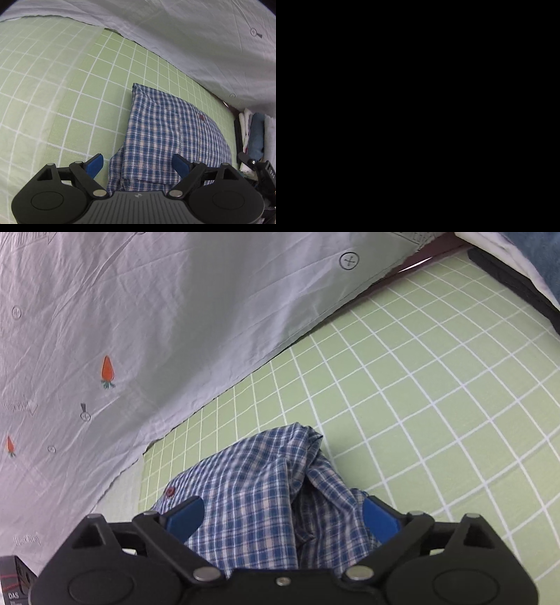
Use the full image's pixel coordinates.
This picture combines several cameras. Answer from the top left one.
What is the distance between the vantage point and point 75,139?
13.9cm

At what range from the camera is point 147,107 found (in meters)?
0.180

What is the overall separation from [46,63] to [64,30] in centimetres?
9.4

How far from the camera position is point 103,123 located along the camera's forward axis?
164 mm

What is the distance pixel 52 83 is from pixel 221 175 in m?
0.207

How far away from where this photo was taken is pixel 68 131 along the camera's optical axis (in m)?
0.136

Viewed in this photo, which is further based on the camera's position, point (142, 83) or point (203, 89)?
point (203, 89)

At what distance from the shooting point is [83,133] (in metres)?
0.146

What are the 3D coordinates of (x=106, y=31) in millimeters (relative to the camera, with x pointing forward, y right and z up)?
(220, -70, 205)

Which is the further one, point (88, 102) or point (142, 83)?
point (142, 83)

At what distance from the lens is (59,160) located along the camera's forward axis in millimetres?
121

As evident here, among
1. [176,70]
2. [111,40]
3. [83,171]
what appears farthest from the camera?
[176,70]

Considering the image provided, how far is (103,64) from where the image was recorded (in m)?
0.192

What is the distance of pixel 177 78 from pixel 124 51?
0.147 metres

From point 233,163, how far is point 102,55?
0.525 meters

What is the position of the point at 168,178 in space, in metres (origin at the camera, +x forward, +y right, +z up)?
(0.147, 0.038, -0.066)

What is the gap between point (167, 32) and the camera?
10.55 inches

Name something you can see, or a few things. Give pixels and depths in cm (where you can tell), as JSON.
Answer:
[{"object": "blue plaid shirt", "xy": [165, 131]}, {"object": "green grid sheet", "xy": [69, 89], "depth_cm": 15.0}]
